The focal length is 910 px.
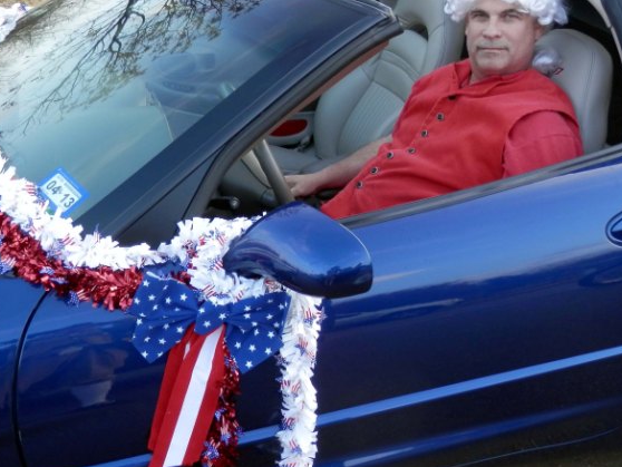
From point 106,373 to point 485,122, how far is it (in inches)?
47.5

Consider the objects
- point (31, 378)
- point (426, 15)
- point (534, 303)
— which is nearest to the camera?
point (31, 378)

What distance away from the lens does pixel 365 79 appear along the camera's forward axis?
3.04m

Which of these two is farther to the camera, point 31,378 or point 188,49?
point 188,49

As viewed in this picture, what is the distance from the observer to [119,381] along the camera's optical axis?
1.64 metres

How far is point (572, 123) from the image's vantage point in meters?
2.30

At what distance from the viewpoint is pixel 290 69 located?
182cm

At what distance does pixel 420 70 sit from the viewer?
2.87 metres

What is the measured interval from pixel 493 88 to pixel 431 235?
763 mm

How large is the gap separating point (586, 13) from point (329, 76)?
109 cm

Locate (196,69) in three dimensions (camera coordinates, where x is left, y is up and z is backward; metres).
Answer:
(0.24, 0.35, -1.93)

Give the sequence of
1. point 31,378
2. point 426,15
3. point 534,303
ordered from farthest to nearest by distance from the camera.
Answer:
point 426,15
point 534,303
point 31,378

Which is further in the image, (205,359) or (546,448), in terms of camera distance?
(546,448)

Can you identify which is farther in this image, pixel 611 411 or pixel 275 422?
pixel 611 411

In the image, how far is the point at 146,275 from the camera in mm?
1652

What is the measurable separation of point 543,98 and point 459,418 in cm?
87

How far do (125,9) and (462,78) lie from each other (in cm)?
95

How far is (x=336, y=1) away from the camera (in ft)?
6.32

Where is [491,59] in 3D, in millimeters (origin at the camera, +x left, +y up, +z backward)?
(-486, 470, -2465)

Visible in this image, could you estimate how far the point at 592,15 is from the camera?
8.32 feet

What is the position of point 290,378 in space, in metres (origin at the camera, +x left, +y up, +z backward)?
(0.04, -0.27, -1.73)

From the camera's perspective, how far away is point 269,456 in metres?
1.85

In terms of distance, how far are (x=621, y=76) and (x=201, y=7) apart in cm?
112
